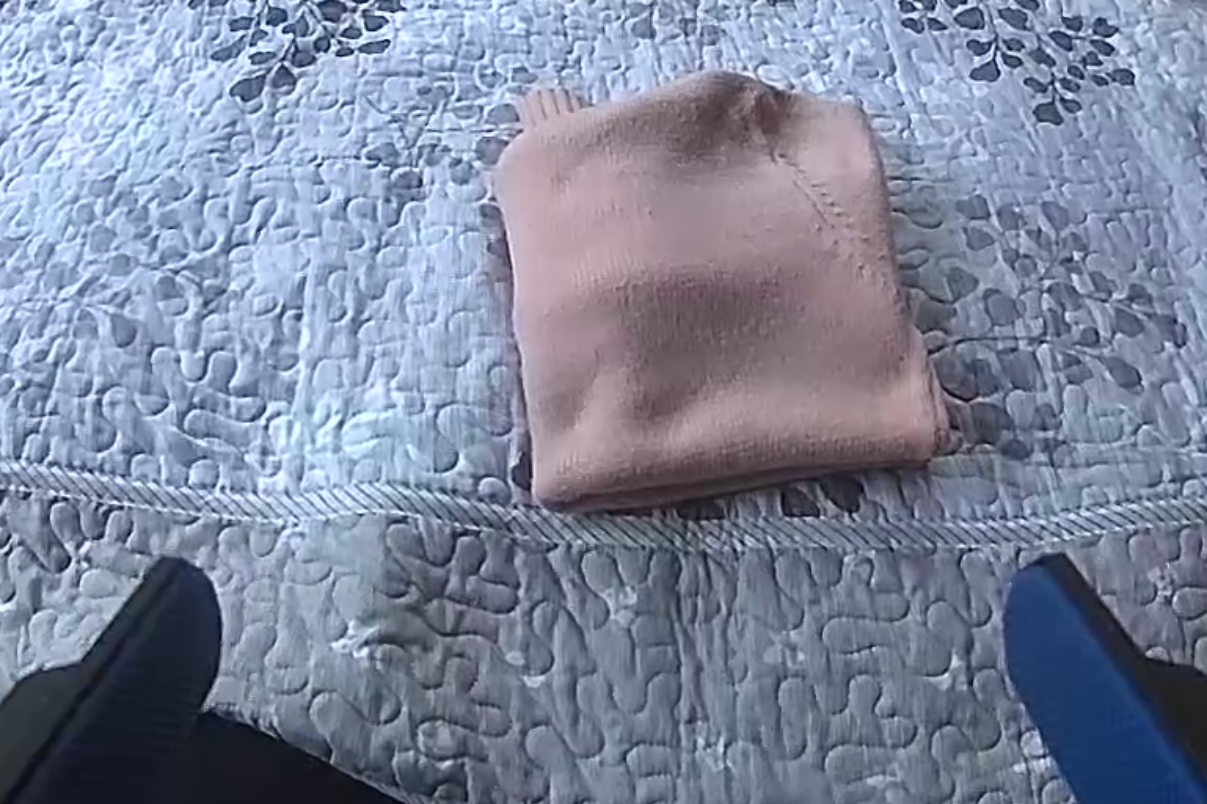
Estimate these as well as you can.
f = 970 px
From the image, the width of the pink garment at (703, 297) is estimated at 21.5 centimetres.
By my estimate, the blue quilted bedspread at (60, 250) is 55.9 centimetres from the camera.
